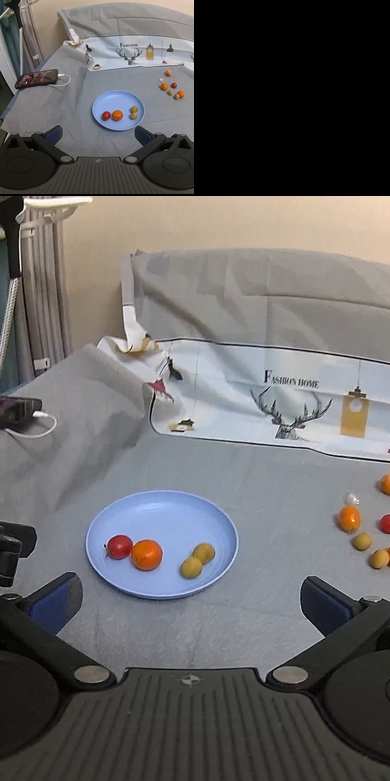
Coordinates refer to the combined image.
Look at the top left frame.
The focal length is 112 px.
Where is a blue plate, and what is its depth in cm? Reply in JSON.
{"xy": [114, 97], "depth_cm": 48.3}
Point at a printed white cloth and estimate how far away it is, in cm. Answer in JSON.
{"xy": [147, 55], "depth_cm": 71.0}
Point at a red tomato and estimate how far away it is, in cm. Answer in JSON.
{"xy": [106, 115], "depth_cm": 39.6}
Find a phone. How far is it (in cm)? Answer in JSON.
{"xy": [37, 78], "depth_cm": 33.8}
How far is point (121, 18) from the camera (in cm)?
58.3
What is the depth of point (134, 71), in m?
0.64
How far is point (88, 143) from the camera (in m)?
0.34
